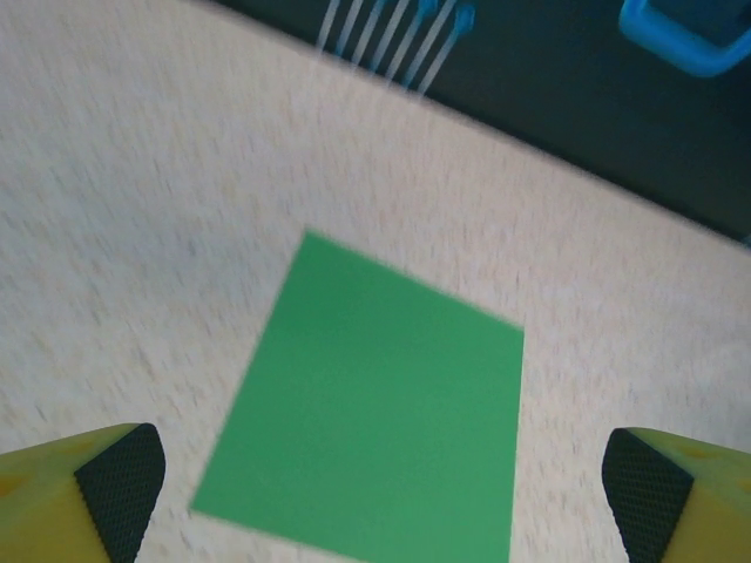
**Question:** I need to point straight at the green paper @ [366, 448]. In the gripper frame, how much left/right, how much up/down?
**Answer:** left 0.9 cm / down 15.0 cm

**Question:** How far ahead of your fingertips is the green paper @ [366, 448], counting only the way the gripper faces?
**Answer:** about 13.9 cm

